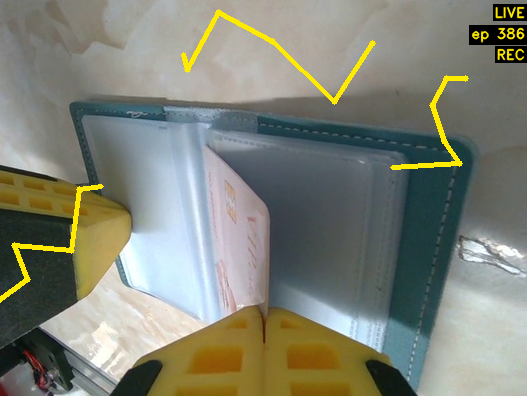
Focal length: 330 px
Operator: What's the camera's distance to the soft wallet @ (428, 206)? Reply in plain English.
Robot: The depth is 8.3 centimetres.
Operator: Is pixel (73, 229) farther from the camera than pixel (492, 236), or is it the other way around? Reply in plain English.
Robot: Pixel (73, 229) is the farther one.
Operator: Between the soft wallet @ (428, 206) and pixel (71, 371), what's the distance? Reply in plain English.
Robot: It comes to 41.3 centimetres.
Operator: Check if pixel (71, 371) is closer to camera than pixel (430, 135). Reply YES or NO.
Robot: NO
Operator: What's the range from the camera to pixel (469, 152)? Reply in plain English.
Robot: Roughly 7.5 centimetres.
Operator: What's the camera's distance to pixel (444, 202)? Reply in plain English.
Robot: Maybe 8.1 centimetres.
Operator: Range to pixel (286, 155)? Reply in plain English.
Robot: Roughly 10.0 centimetres.
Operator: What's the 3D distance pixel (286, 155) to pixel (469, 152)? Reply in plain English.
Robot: Close to 4.8 centimetres.
